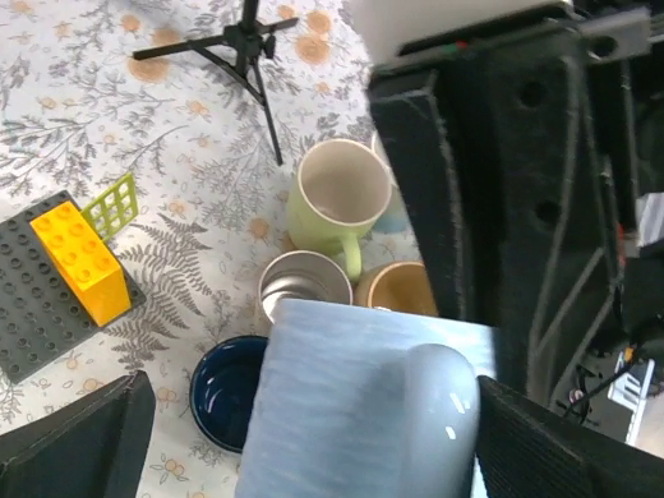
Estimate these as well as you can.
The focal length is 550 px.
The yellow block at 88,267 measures 3.5 centimeters across.
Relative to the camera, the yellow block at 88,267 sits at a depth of 38.5 centimeters.
